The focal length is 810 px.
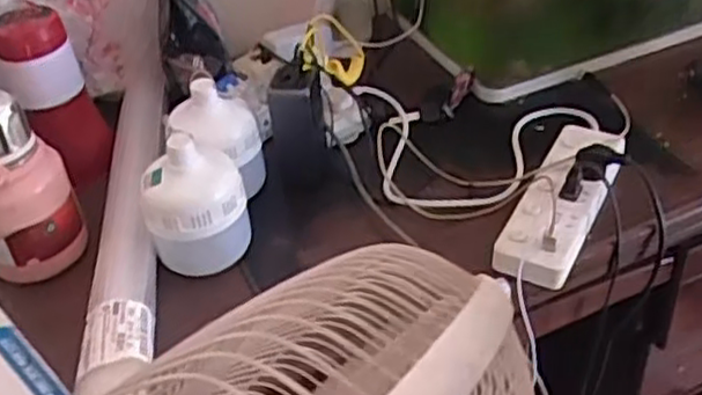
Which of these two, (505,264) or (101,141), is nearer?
(505,264)

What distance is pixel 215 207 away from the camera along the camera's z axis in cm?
76.3

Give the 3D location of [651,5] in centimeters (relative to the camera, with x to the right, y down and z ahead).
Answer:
(37.6, -24.0, 100.9)

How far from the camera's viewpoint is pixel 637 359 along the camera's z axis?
3.551 ft

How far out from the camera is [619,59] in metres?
1.03

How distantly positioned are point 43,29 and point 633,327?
0.78m

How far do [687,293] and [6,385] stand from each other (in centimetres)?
88.7

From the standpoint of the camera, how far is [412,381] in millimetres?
191

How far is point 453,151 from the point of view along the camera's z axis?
101.6cm

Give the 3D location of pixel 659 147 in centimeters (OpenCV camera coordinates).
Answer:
(33.7, -5.5, 88.7)

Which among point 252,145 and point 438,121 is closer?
point 252,145

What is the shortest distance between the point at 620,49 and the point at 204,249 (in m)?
0.58

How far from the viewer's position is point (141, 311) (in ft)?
2.38

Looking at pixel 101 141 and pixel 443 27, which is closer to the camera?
pixel 101 141

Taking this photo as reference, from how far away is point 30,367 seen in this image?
1.038ft

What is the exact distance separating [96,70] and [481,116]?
48.0 centimetres

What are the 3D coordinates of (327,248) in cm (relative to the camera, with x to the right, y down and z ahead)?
(-2.3, 5.0, 80.8)

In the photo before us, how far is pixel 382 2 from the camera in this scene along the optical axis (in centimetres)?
128.8

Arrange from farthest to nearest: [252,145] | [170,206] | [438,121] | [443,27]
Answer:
[443,27] > [438,121] > [252,145] > [170,206]

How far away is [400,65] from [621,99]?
30.7 cm

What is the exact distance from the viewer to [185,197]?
0.75 meters

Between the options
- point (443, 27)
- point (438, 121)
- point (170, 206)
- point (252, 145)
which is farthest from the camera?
point (443, 27)

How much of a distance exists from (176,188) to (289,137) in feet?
0.71
